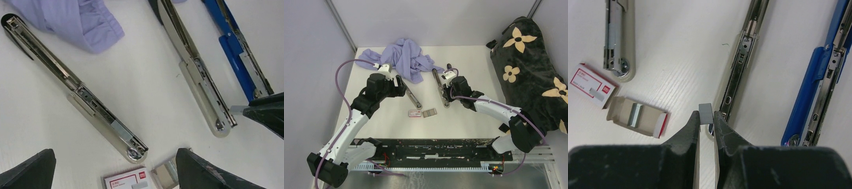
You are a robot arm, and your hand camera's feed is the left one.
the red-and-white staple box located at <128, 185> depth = 351 millimetres
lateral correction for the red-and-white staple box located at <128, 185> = Right by 17 millimetres
